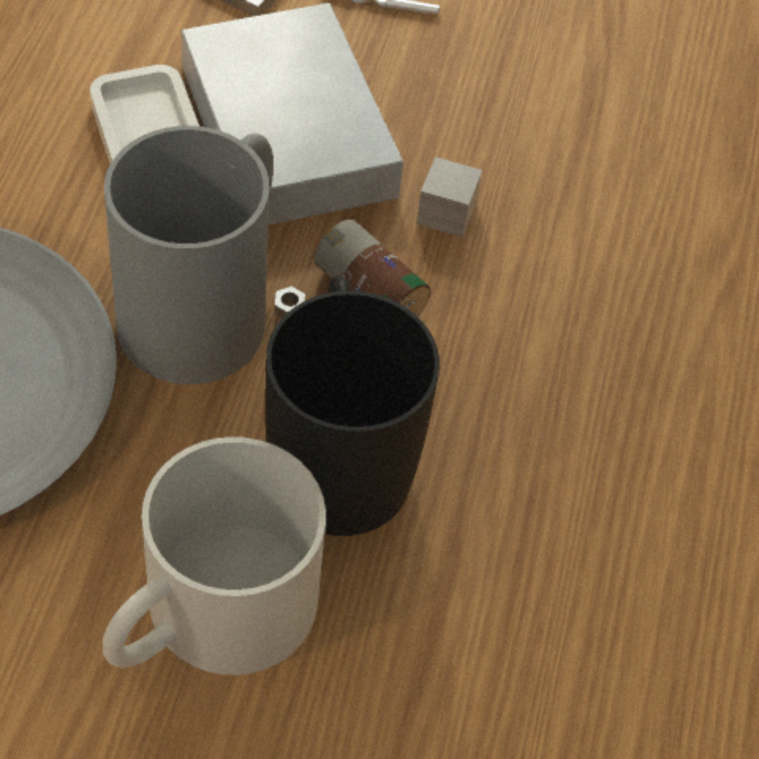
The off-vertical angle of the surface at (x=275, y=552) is 90 deg.
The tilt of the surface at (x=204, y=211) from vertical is 0 deg.
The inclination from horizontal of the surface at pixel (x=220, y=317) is 90 deg.
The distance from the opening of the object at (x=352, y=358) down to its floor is 0.10 m.
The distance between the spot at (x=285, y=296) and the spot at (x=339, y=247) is 0.04 m.
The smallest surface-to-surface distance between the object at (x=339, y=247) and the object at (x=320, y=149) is 0.03 m.
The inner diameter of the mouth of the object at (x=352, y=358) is 0.08 m.
